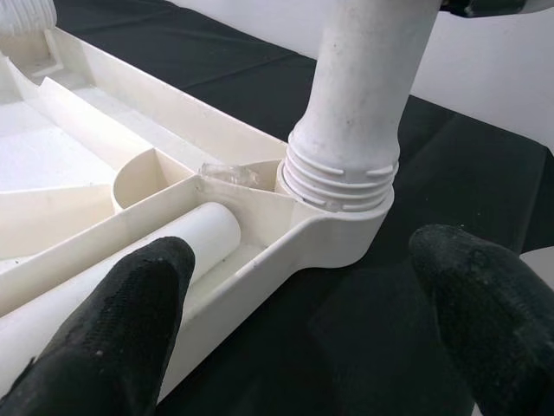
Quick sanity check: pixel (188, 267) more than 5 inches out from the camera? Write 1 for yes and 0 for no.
0

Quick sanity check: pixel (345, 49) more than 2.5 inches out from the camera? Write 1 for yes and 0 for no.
1

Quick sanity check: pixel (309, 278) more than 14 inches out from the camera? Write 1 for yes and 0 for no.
0

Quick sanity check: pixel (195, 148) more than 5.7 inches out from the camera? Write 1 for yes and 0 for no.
1

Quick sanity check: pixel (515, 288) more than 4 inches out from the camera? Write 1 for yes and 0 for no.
0

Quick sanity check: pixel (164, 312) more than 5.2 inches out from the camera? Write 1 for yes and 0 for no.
0

